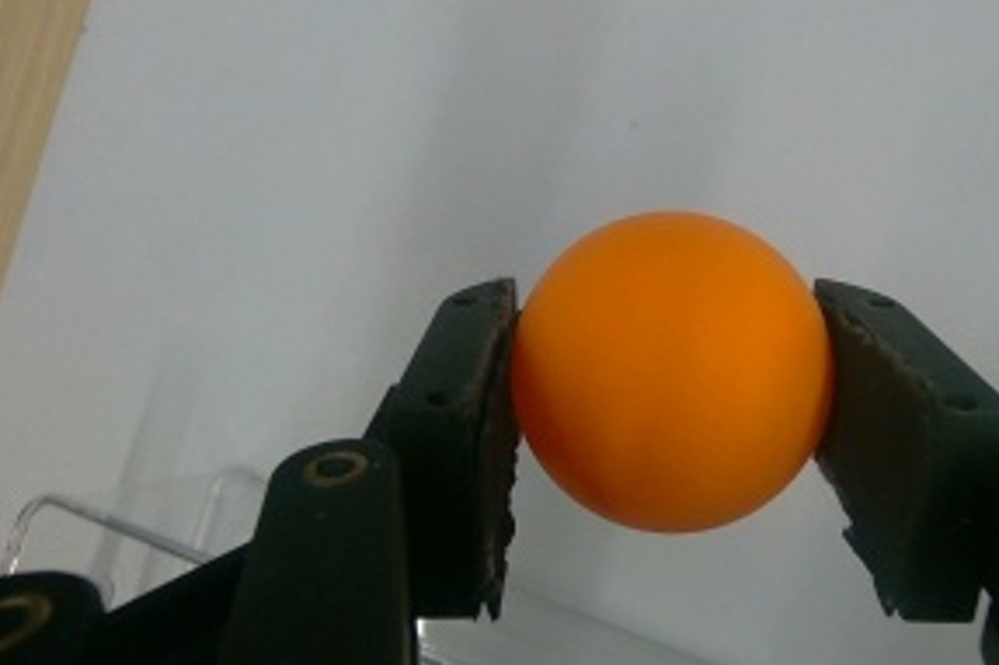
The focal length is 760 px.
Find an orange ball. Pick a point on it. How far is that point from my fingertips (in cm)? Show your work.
Where the fingertips would meet: at (663, 343), depth ≈ 11.4 cm
Orange ball: at (673, 367), depth ≈ 7.5 cm
Forward = object depth - fingertip depth = 7.5 - 11.4 = -3.9 cm
Right of the fingertips ≈ -0.2 cm
Down from the fingertips ≈ 0.0 cm
Distance = √(forward² + right² + down²) = √((-3.9)² + (-0.2)² + 0.0²) = 3.9 cm
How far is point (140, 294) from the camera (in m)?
0.303
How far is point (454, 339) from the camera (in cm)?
8.2
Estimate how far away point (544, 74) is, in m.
0.273
